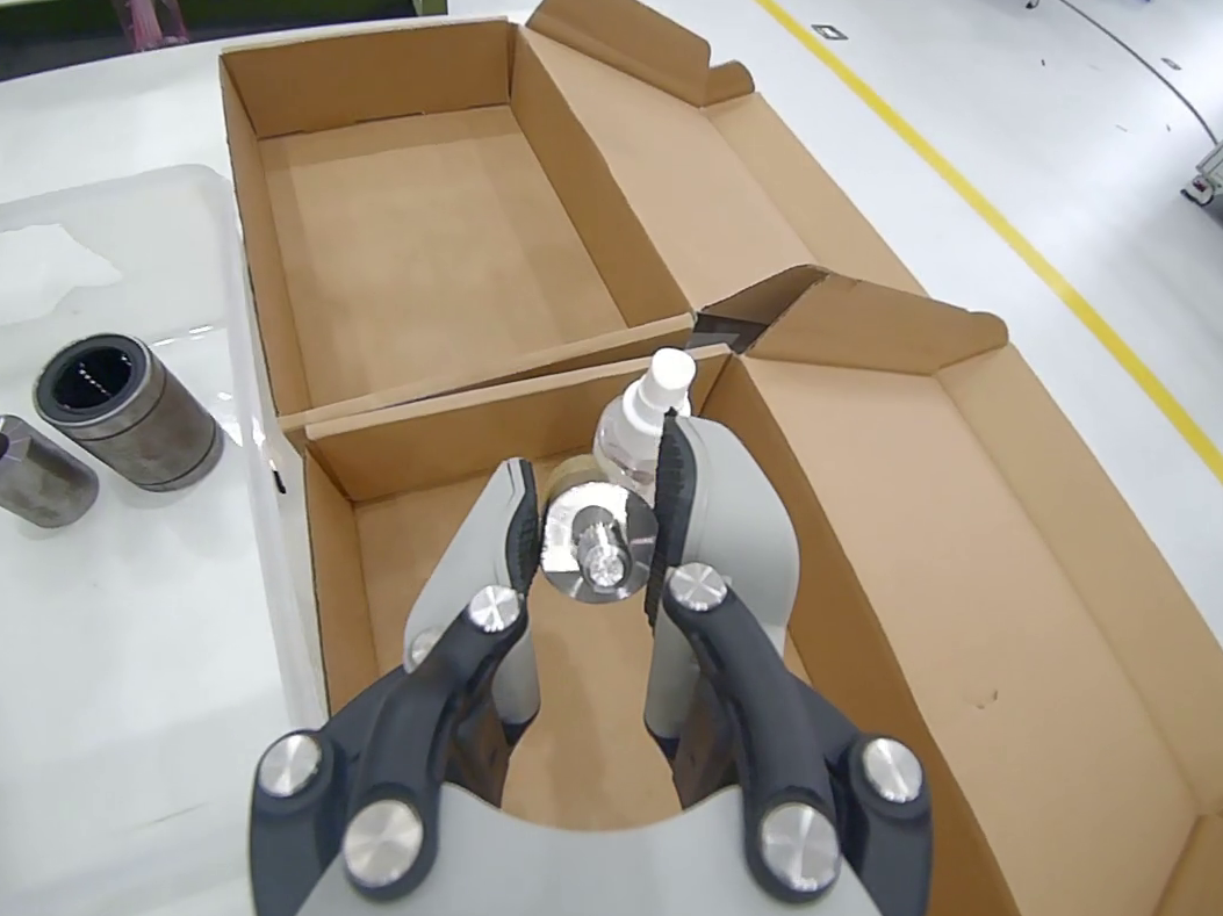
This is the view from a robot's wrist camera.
Prompt: For a two-finger grasp, how wide is the linear bearing seen at 131,412, in metres? Number only.
Response: 0.053

Prompt: Estimate depth: the steel bushing seen at 23,471. Use metres. Number only.
Response: 0.242

